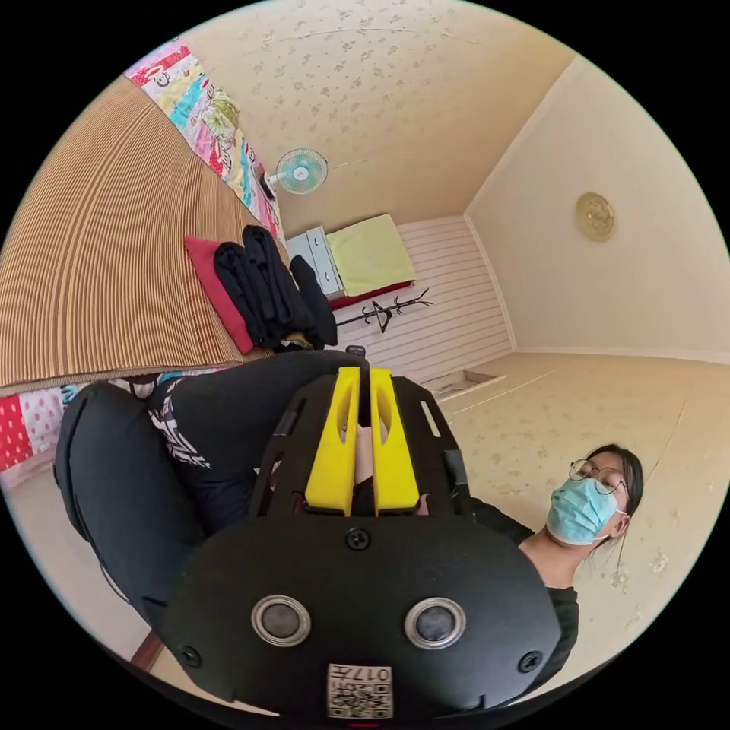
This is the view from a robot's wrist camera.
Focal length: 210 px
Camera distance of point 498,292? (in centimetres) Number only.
301.8
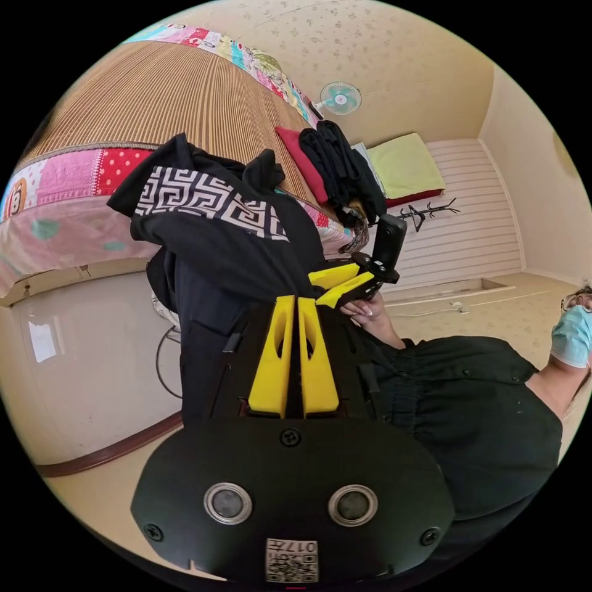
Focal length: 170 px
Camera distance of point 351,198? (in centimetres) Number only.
78.3
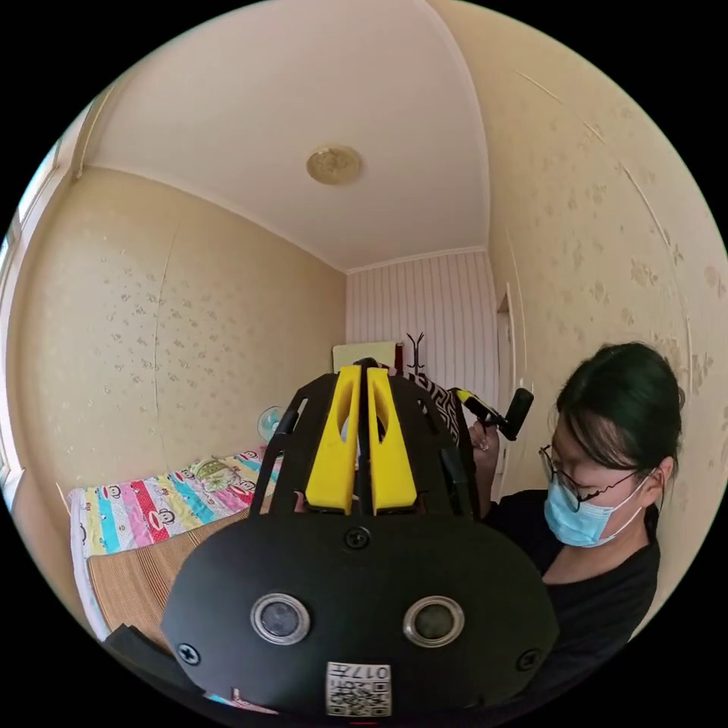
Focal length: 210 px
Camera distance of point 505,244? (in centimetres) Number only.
161.3
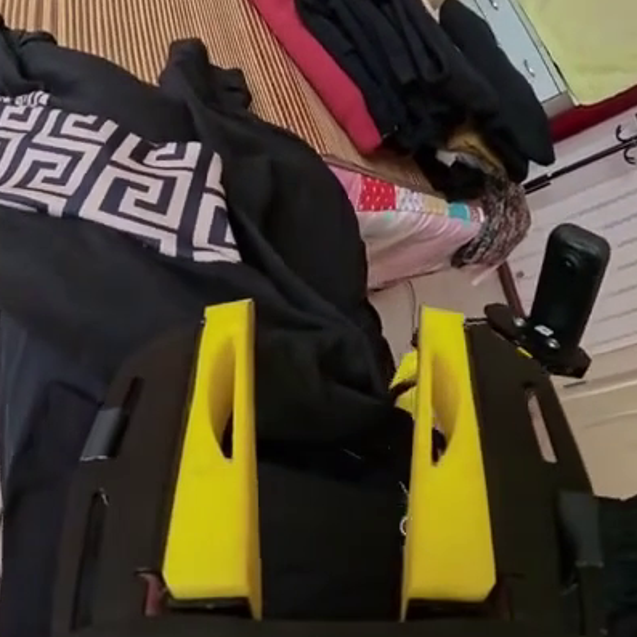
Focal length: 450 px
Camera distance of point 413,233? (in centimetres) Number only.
102.4
